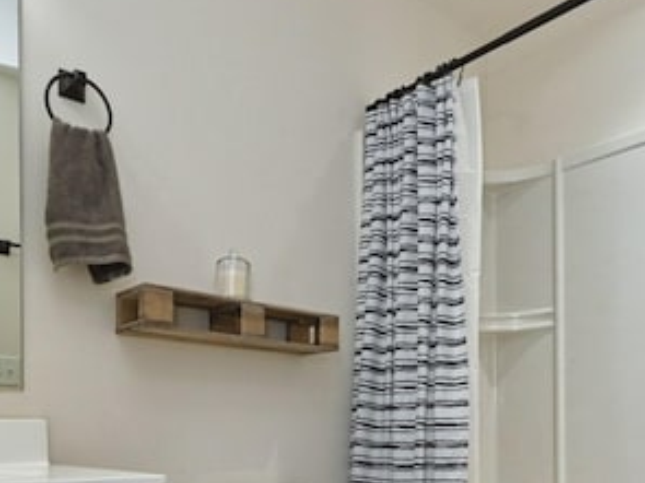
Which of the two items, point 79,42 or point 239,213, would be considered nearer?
point 79,42

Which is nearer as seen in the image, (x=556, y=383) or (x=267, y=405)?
(x=267, y=405)

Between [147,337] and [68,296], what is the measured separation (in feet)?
0.82

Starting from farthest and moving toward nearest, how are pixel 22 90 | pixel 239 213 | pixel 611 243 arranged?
pixel 611 243 > pixel 239 213 > pixel 22 90

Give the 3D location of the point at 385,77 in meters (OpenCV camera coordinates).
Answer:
(0.22, -0.58, 3.09)

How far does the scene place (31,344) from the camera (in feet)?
6.39

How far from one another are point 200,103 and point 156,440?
0.89 m

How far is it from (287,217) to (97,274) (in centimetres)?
75

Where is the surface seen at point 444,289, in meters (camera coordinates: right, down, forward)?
(0.34, 0.13, 2.54)

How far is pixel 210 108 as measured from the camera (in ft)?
8.01

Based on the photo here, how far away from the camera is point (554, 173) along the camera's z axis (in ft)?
10.8

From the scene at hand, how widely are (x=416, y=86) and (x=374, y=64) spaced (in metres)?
0.38

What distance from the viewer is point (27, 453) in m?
1.87

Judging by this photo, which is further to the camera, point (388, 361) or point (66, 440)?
point (388, 361)

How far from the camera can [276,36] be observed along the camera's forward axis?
269 centimetres

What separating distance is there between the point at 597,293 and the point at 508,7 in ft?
3.68

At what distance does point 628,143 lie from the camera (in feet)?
10.0

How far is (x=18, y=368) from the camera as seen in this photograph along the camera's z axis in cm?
191

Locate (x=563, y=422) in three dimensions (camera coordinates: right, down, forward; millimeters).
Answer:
(825, 617, 3169)

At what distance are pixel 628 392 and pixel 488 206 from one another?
0.87 meters

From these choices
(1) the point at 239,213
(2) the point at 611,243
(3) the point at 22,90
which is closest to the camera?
(3) the point at 22,90

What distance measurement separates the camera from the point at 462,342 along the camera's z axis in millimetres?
2506

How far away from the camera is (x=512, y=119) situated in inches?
138
